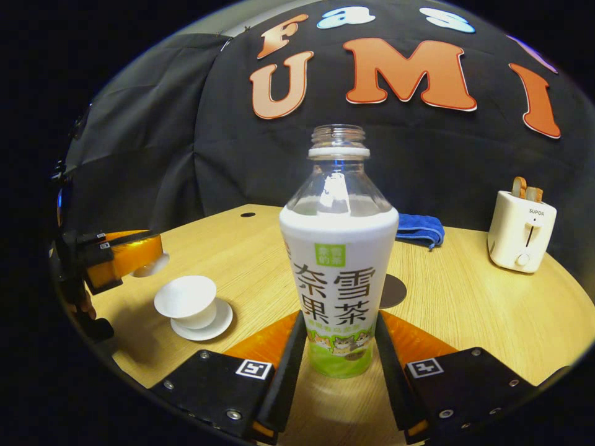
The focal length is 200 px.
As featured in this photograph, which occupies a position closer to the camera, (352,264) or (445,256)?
(352,264)

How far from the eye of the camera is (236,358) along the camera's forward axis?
2.88 inches

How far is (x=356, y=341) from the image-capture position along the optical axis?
0.331 ft

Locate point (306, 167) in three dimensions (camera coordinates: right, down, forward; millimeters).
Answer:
(23, -191, 583)

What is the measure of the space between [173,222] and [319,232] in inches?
37.32

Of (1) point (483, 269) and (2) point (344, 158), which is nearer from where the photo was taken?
(2) point (344, 158)

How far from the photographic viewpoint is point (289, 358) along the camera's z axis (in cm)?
8.1

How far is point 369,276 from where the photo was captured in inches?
3.24

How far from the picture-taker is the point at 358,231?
0.237 feet

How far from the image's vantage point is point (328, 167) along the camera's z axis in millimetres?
86

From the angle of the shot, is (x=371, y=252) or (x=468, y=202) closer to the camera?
(x=371, y=252)

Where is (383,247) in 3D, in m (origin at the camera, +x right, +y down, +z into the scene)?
(0.037, 0.012, 0.078)

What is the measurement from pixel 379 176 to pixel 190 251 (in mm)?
550

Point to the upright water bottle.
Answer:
[339,259]

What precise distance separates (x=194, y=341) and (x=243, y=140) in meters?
0.695

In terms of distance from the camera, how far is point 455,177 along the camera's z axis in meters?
0.360

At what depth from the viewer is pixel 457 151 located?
32.7 cm

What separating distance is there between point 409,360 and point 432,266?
1.004 ft
